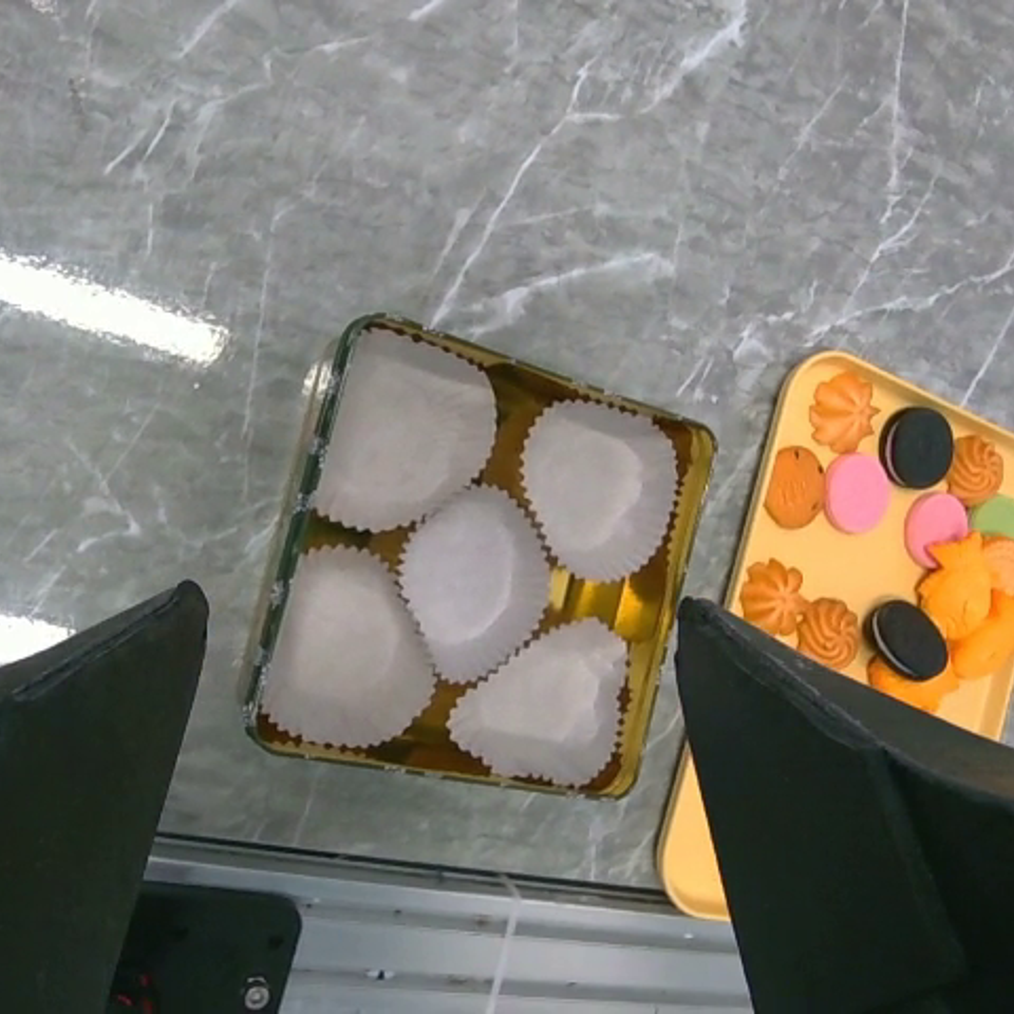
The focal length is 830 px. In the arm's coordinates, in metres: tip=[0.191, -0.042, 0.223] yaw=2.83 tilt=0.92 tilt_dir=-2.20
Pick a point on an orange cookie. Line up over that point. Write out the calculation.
Orange cookie: pixel (795, 497)
Where the gripper would land: (278, 548)
Gap right in the image ≈ 0.274 m
Gap up in the image ≈ 0.020 m
Image right, in the arm's axes = (cos(yaw), sin(yaw)) = (cos(2.83), sin(2.83)) = (-0.952, 0.307)
Image up, in the arm's axes = (-sin(yaw), cos(yaw)) = (-0.307, -0.952)
Move = gap right × image right + gap up × image up = 0.274 × (-0.952, 0.307) + 0.020 × (-0.307, -0.952) = (-0.267, 0.065) m
Target = tip + move = (0.191, -0.042) + (-0.267, 0.065) = (-0.076, 0.023) m
Distance to move = √((-0.267)² + 0.065²) = 0.275 m
Lined up to begin with (within 0.02 m)? 0.275 ≥ 0.02, so no
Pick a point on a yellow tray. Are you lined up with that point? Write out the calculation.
Yellow tray: pixel (687, 856)
Where the gripper would land: (278, 548)
Gap right in the image ≈ 0.217 m
Gap up in the image ≈ -0.168 m
Image right, in the arm's axes = (cos(yaw), sin(yaw)) = (cos(2.83), sin(2.83)) = (-0.952, 0.307)
Image up, in the arm's axes = (-sin(yaw), cos(yaw)) = (-0.307, -0.952)
Move = gap right × image right + gap up × image up = 0.217 × (-0.952, 0.307) + (-0.168) × (-0.307, -0.952) = (-0.155, 0.227) m
Target = tip + move = (0.191, -0.042) + (-0.155, 0.227) = (0.036, 0.185) m
Distance to move = √((-0.155)² + 0.227²) = 0.275 m
Lined up (within 0.02 m)? 0.275 ≥ 0.02, so no
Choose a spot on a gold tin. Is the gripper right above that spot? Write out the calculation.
Gold tin: pixel (634, 603)
Where the gripper would land: (278, 548)
Gap right in the image ≈ 0.163 m
Gap up in the image ≈ -0.029 m
Image right, in the arm's axes = (cos(yaw), sin(yaw)) = (cos(2.83), sin(2.83)) = (-0.952, 0.307)
Image up, in the arm's axes = (-sin(yaw), cos(yaw)) = (-0.307, -0.952)
Move = gap right × image right + gap up × image up = 0.163 × (-0.952, 0.307) + (-0.029) × (-0.307, -0.952) = (-0.146, 0.078) m
Target = tip + move = (0.191, -0.042) + (-0.146, 0.078) = (0.045, 0.036) m
Distance to move = √((-0.146)² + 0.078²) = 0.166 m
Lined up (within 0.02 m)? 0.166 ≥ 0.02, so no
